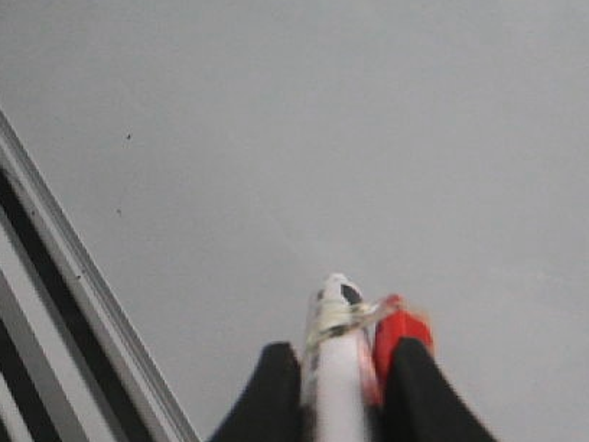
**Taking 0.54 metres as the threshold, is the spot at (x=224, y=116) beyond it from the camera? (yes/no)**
No.

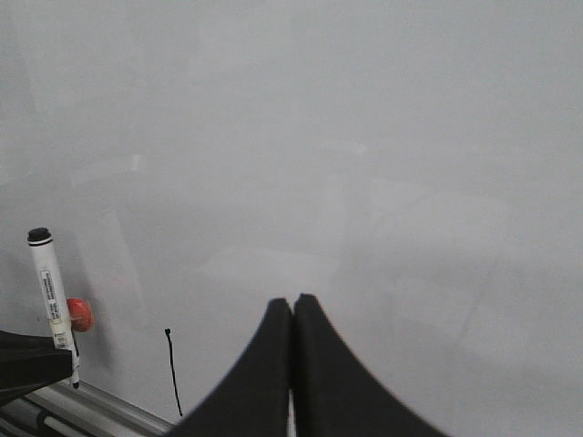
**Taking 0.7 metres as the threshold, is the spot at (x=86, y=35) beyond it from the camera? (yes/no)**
No.

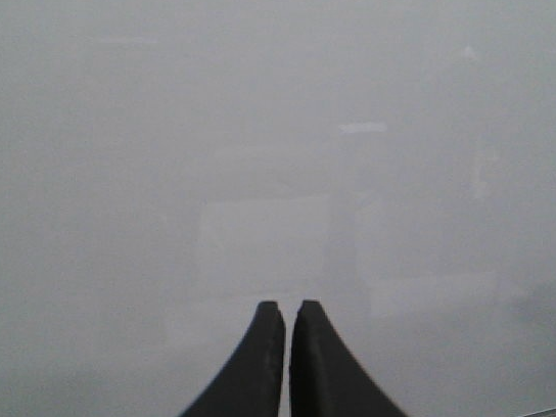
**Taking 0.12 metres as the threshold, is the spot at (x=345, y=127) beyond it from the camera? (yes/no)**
Yes.

